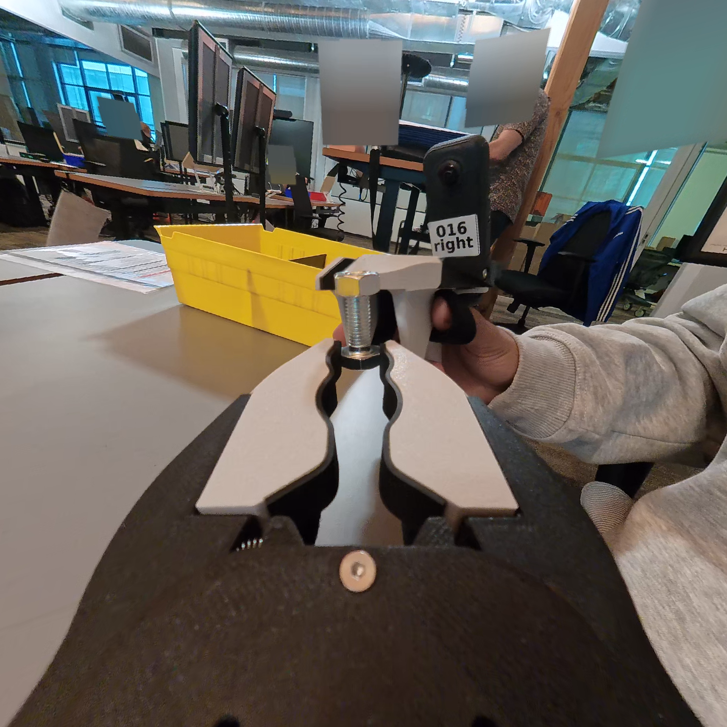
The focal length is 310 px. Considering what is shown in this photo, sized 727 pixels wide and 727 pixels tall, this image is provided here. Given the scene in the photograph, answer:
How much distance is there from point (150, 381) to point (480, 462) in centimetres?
30.7

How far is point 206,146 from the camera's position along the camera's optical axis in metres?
0.96

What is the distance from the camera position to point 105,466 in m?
0.20

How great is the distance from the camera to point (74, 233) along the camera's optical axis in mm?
2050

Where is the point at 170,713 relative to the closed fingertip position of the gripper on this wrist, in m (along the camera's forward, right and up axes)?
(-0.107, -0.022, -0.052)

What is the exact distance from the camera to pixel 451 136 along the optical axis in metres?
1.37

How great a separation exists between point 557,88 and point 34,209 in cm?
516.2

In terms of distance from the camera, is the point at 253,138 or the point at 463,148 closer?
the point at 463,148

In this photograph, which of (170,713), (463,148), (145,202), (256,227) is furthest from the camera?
(145,202)

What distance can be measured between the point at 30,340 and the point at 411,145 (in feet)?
5.37

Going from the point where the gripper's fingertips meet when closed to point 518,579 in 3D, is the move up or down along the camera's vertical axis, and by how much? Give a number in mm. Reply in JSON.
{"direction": "down", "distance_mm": 44}

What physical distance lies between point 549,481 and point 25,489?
0.27m

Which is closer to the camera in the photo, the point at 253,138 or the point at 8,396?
the point at 8,396

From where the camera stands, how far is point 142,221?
2.34 meters

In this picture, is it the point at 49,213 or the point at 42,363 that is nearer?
the point at 42,363

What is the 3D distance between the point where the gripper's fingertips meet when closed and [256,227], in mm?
503

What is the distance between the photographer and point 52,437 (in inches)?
8.36

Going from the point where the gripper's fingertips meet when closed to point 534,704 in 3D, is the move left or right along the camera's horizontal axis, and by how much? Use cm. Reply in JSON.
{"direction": "right", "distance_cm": 2.3}

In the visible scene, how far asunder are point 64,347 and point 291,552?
1.279 feet

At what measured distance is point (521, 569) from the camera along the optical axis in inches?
2.11

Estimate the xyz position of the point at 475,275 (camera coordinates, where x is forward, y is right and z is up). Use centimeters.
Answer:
(17.8, 6.6, 5.1)

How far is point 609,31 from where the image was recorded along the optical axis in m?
2.64

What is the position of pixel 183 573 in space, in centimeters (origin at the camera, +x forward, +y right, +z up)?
(5.3, -3.1, -3.7)

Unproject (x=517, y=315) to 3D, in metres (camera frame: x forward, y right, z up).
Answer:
(2.976, 1.498, 0.464)

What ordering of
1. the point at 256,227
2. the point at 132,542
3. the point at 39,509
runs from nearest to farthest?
the point at 132,542 → the point at 39,509 → the point at 256,227

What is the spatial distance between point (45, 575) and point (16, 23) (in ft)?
28.79

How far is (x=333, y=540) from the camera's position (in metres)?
0.18
